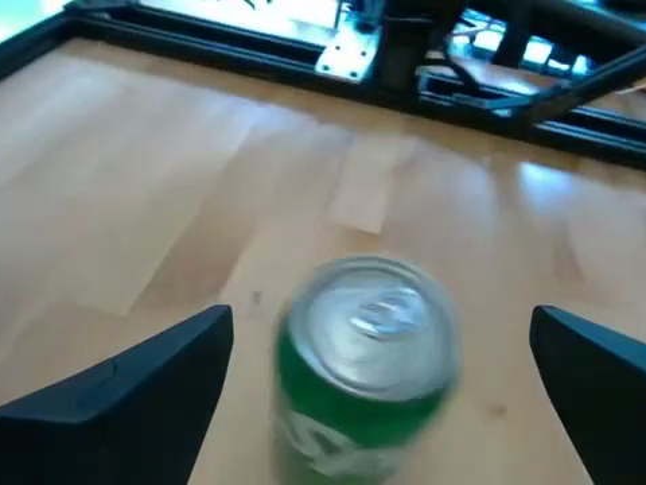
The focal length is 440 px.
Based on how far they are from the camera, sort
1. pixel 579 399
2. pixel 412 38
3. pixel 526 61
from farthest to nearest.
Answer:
pixel 526 61 > pixel 412 38 > pixel 579 399

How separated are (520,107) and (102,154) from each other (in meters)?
0.40

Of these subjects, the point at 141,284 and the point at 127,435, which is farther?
the point at 141,284

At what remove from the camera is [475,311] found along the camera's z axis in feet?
0.98

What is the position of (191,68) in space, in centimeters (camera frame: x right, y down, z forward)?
(-14.3, -19.0, 48.1)

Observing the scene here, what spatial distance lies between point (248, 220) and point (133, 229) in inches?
3.20

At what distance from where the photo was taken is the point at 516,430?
245 mm

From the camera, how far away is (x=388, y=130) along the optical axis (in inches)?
17.28

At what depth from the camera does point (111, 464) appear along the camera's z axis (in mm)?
61

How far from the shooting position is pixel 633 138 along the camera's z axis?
1.522 ft

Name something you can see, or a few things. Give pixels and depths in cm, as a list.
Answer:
- can (368,357): 13.8 cm

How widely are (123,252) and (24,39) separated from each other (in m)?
0.31

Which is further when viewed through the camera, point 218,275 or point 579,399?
point 218,275

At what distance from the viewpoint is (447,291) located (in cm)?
30.8

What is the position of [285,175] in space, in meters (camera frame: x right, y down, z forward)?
(-0.031, -0.057, 0.375)

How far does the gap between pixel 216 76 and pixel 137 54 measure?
95 mm

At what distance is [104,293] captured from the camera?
0.28 meters

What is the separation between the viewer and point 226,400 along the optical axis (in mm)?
241
